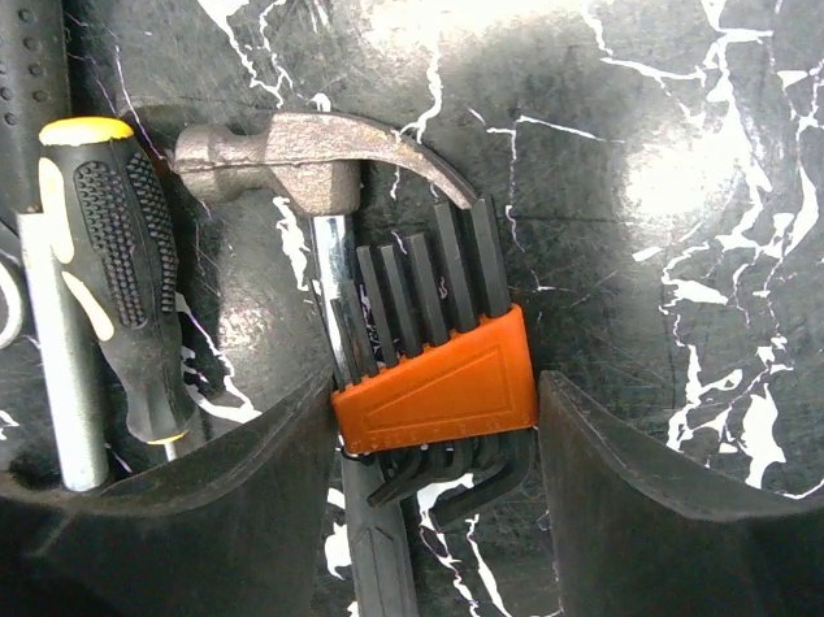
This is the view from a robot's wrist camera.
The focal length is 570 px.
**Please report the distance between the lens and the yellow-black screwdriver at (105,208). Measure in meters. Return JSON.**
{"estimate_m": 0.12}

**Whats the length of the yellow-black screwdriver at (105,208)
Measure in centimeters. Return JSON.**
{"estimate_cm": 8}

